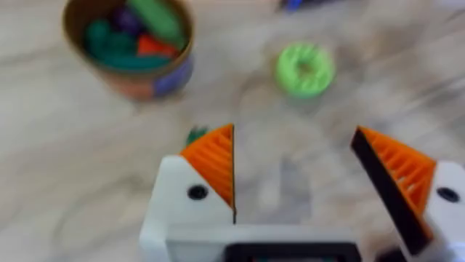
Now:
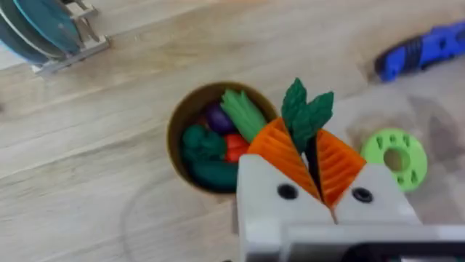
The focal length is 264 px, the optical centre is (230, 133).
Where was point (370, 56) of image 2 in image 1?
out of view
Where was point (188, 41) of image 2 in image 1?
out of view
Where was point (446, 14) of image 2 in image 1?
out of view
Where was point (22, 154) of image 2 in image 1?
out of view
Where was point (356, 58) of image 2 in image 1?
out of view
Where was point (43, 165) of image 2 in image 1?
out of view
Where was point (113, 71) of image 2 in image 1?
out of view
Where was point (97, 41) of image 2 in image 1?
out of view
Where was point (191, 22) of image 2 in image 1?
out of view
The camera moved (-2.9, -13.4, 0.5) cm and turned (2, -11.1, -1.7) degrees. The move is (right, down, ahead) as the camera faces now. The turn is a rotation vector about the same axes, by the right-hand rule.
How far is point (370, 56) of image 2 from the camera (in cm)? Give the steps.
In image 1: out of view, so can't triangulate
Estimated depth ≈ 46.8 cm
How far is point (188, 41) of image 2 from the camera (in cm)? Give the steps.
In image 1: out of view, so can't triangulate
Estimated depth ≈ 48.9 cm
